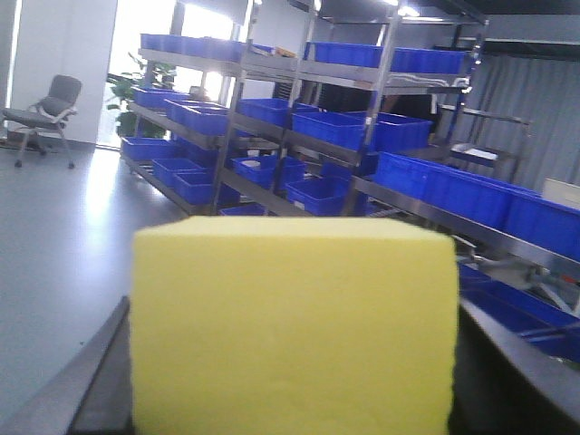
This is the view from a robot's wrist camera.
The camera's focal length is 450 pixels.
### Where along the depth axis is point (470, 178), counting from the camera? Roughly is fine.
1.6 m.

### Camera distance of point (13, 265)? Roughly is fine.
2.4 m.

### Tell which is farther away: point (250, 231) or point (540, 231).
Point (540, 231).

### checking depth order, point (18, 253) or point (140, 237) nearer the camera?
Point (140, 237).

